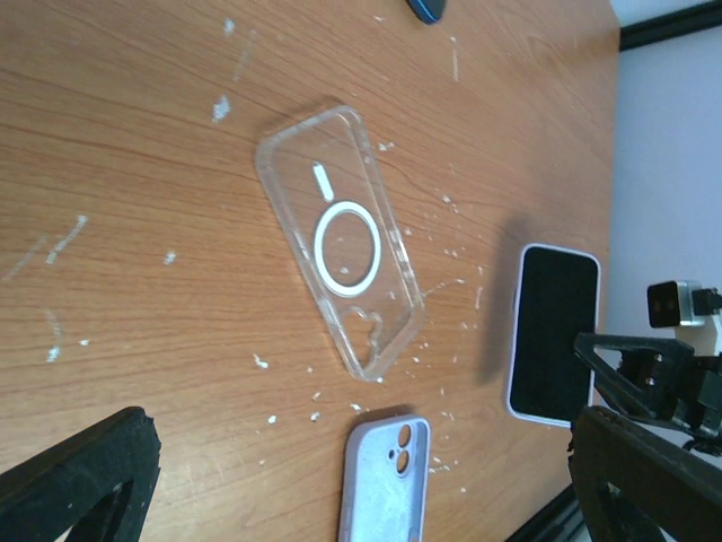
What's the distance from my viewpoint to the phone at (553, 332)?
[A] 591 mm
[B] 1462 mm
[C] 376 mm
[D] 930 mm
C
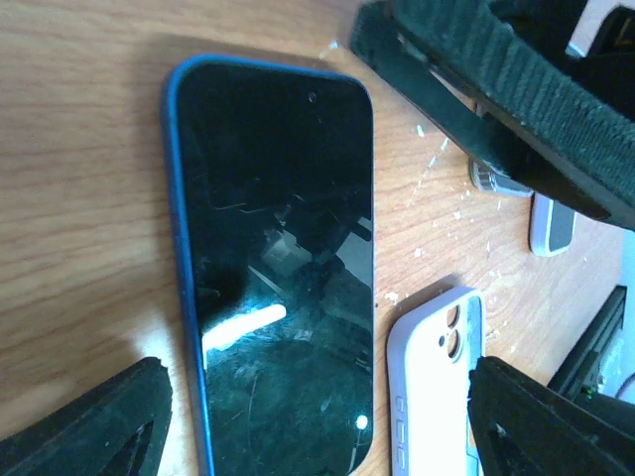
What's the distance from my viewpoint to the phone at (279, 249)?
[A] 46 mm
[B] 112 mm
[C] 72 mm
B
